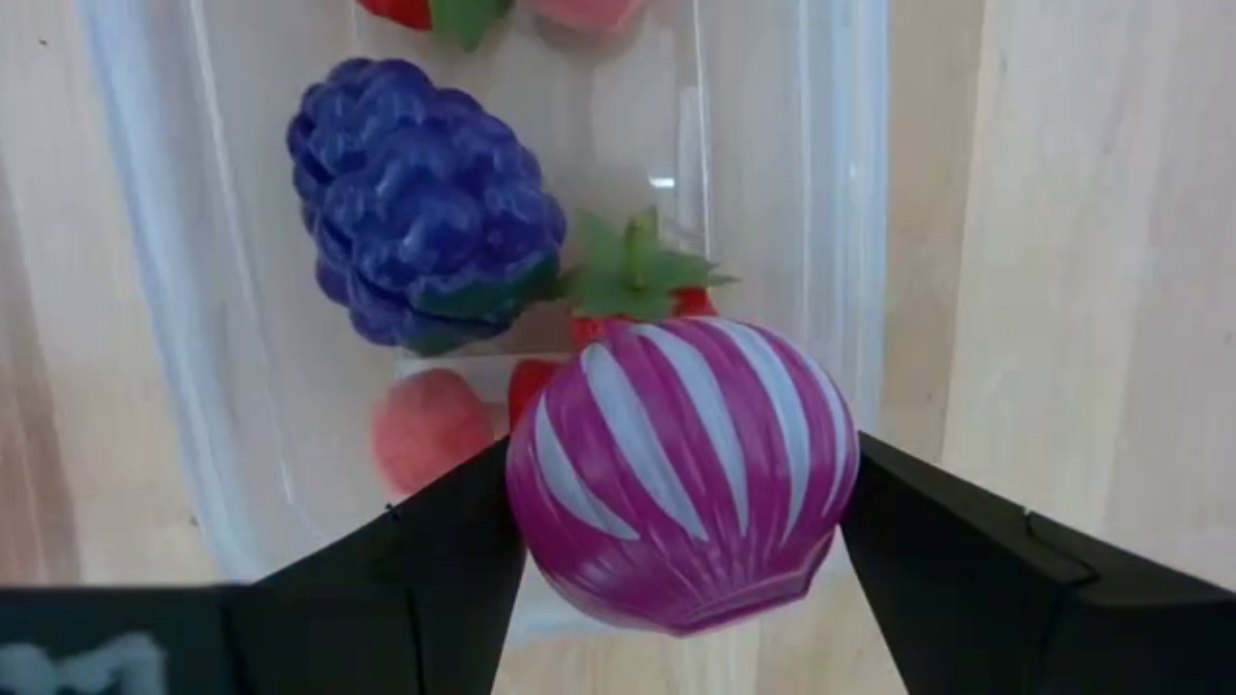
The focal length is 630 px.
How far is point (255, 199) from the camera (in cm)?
15.3
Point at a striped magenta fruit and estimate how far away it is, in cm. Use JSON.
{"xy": [684, 454], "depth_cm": 7.4}
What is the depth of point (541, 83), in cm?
14.9
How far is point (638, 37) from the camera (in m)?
0.15
